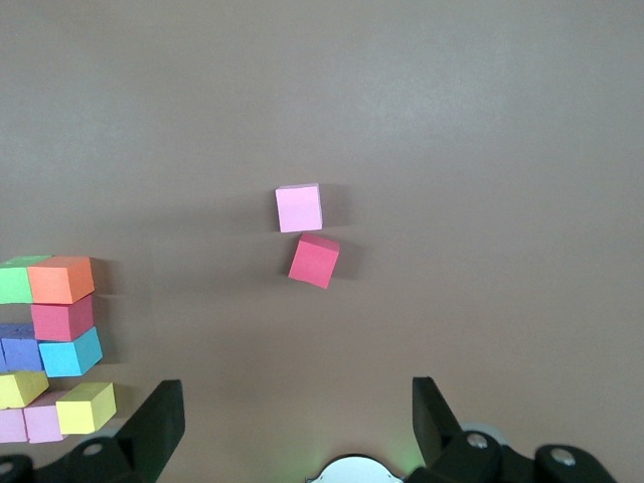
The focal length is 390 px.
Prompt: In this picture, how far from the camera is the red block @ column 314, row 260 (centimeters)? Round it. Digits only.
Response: 57

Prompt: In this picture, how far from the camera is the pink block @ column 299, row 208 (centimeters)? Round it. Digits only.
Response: 55

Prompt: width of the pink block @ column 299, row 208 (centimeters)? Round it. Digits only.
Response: 6

